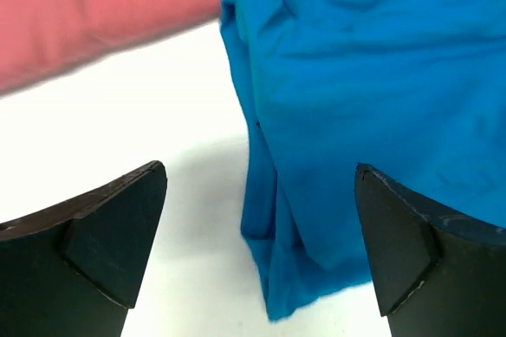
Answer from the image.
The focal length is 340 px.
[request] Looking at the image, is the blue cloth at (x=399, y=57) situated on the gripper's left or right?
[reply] Right
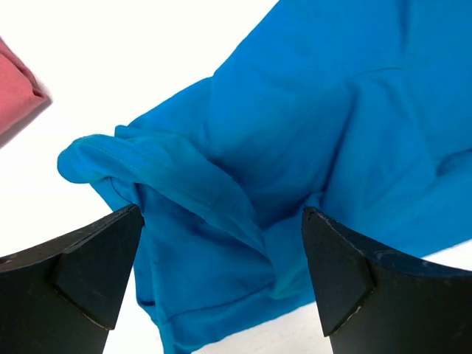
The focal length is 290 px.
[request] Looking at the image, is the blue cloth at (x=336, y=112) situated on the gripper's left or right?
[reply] Right
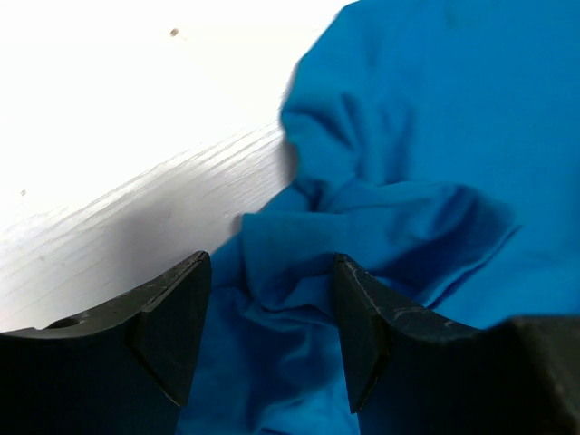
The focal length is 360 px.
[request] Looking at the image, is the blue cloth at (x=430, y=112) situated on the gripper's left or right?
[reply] Right
